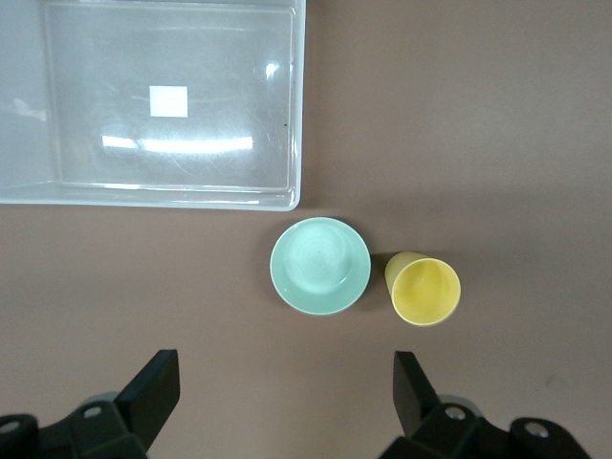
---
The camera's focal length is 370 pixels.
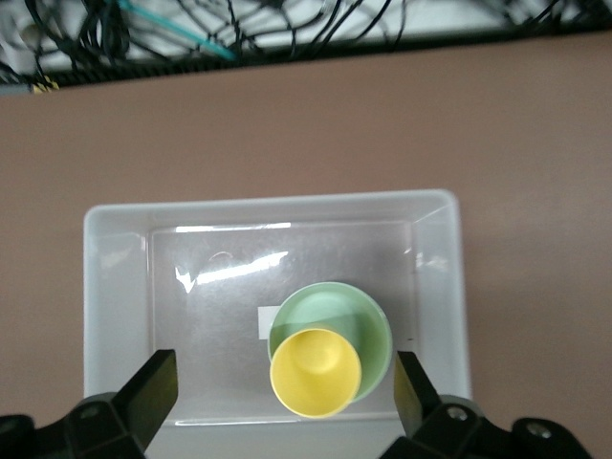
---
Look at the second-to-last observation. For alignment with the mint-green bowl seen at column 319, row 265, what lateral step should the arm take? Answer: Relative to the jaws, the side-to-side position of the mint-green bowl seen at column 319, row 265 is 2.4cm right.
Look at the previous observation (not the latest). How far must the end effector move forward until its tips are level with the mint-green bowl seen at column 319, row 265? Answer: Looking down the gripper's axis, the fingertips are behind the mint-green bowl seen at column 319, row 265 by 32.0cm.
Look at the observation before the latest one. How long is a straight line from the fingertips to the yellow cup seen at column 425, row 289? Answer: Straight-line range from the fingertips to the yellow cup seen at column 425, row 289: 34.0cm.
